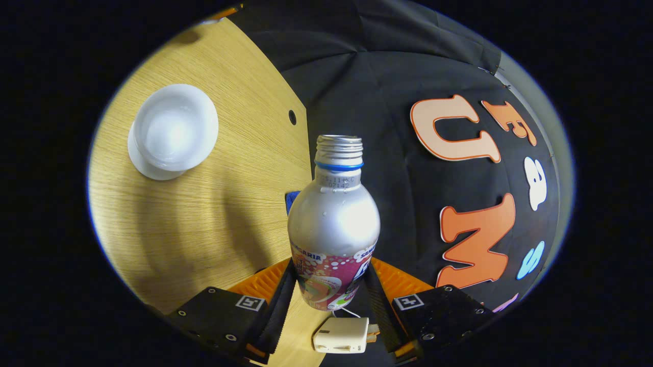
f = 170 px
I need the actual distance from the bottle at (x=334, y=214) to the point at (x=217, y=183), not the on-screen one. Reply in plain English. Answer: I'd say 181 mm.
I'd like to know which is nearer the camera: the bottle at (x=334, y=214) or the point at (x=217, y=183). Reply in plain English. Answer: Looks like the bottle at (x=334, y=214).
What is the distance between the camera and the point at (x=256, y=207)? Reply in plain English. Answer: Depth: 243 mm.
